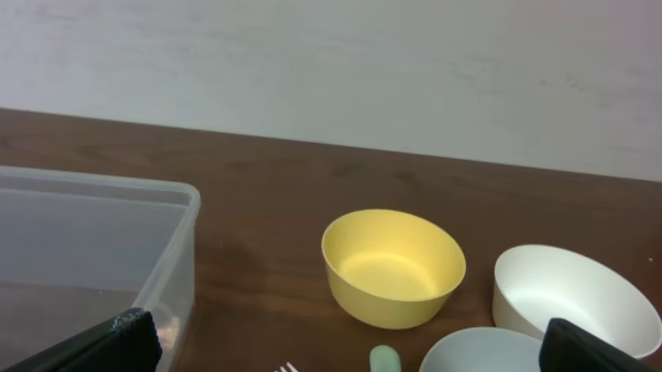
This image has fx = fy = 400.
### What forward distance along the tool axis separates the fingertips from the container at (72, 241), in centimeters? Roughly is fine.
~19 centimeters

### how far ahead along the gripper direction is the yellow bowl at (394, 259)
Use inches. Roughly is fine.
~10 inches

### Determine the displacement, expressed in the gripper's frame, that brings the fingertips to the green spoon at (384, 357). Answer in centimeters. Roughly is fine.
Right by 3 centimeters, down by 15 centimeters, forward by 15 centimeters

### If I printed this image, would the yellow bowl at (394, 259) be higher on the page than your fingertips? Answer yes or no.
Yes

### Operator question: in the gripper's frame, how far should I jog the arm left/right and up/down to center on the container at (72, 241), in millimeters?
Left by 205 millimeters, down by 81 millimeters

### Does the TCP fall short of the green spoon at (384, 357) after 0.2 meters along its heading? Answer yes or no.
No

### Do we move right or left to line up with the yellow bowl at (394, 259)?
Right

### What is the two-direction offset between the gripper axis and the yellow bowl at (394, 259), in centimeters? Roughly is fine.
Right by 5 centimeters, down by 14 centimeters

